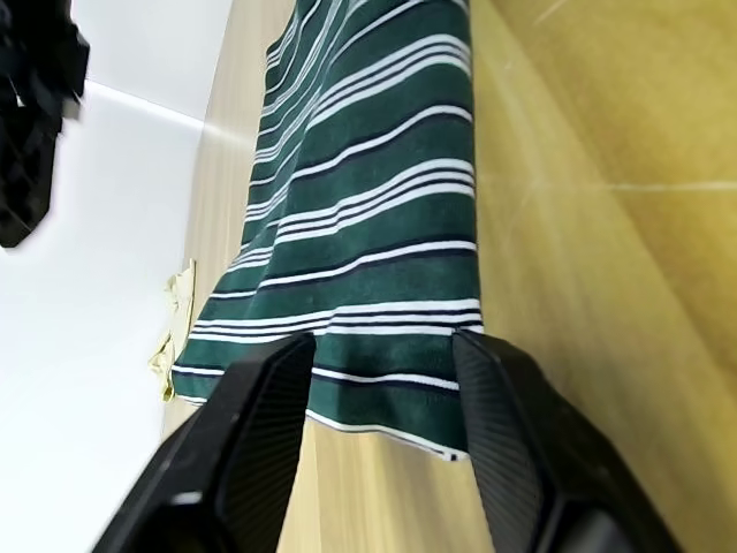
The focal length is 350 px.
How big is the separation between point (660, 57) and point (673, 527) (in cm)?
10.9

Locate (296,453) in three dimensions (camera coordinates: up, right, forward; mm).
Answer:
(-37, -19, 84)

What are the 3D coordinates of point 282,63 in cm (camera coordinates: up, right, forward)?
(20.4, -7.9, 30.1)

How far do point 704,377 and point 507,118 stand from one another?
9.2cm

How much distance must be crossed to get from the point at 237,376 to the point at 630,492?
0.069 meters

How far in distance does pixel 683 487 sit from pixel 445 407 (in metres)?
0.052

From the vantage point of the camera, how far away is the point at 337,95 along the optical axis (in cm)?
16.6

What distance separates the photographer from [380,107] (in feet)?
0.464

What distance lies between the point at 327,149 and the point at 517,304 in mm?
118

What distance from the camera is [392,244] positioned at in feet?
0.399

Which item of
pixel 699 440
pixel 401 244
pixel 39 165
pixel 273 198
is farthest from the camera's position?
pixel 273 198

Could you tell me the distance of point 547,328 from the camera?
0.311 ft

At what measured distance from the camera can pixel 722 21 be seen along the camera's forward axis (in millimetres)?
74

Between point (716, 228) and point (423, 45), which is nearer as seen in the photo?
point (716, 228)

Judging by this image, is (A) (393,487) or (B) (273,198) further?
(B) (273,198)

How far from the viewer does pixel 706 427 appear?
7.1 centimetres

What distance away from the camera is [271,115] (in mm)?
306

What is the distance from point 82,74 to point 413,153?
191 mm

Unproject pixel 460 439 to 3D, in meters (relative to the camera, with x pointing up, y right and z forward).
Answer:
(-0.036, 0.022, 0.091)

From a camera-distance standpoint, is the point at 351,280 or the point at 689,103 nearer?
the point at 689,103

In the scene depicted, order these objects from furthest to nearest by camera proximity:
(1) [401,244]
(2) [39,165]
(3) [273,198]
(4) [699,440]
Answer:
(3) [273,198], (2) [39,165], (1) [401,244], (4) [699,440]

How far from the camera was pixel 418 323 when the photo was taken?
0.107 metres

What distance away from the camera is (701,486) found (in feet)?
0.231
